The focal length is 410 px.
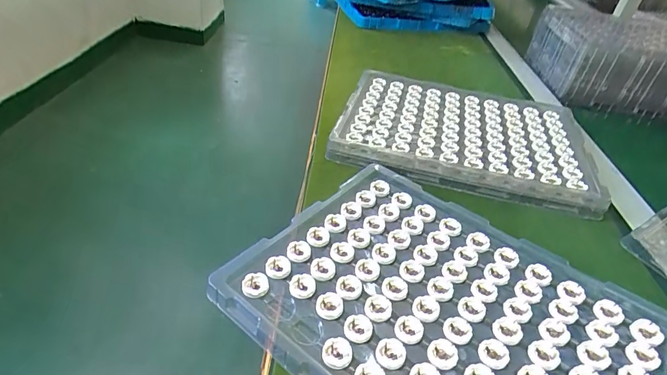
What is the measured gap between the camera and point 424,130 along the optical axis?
568mm

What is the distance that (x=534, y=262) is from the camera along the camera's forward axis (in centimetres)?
40.6

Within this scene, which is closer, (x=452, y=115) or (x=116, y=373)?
(x=452, y=115)

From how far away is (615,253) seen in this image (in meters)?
0.447

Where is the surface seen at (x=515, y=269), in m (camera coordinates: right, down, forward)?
(0.179, 0.081, 0.398)

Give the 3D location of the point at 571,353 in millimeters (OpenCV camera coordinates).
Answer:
(195, 137, 333)

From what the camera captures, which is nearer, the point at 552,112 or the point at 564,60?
the point at 552,112

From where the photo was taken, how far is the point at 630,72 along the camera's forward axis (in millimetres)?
731

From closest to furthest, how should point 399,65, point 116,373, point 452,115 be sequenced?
point 452,115 < point 399,65 < point 116,373

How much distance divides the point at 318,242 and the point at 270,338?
0.378 ft

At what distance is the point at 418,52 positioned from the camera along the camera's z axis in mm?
929

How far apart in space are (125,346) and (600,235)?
129.4cm

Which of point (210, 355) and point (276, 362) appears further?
point (210, 355)

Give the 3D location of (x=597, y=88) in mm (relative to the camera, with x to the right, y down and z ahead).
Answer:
(493, -184, 756)

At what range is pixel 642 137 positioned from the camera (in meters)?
0.796

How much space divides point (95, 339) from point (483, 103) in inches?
51.47

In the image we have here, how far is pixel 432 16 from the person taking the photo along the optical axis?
0.996 meters

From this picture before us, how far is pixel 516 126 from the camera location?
1.989ft

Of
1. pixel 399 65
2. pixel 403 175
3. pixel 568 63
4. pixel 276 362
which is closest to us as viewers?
pixel 276 362

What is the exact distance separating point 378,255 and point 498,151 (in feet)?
0.855

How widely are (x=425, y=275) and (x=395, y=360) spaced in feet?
0.311

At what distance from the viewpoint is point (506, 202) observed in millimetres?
501

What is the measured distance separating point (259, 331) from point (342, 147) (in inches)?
10.65
